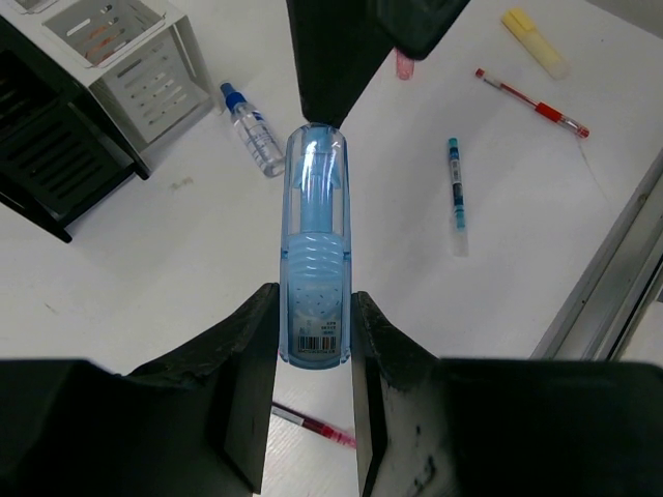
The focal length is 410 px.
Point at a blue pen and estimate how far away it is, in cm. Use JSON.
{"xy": [461, 247], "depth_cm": 41.5}
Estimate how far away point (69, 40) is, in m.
0.37
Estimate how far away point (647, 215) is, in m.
0.44
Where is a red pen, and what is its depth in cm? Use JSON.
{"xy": [544, 109], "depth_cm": 47.3}
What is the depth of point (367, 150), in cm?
45.7
